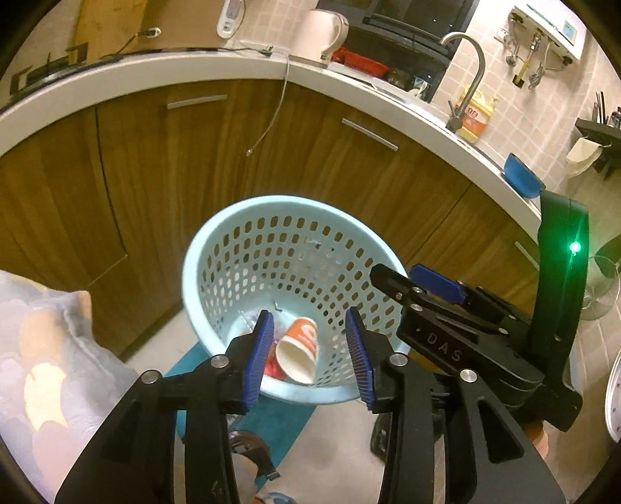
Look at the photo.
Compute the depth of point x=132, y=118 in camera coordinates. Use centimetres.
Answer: 24.9 cm.
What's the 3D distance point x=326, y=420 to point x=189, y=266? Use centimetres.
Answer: 77.3 cm.
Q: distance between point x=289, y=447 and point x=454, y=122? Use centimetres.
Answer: 100.4 cm.
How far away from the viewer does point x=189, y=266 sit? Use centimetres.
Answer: 21.1 cm.
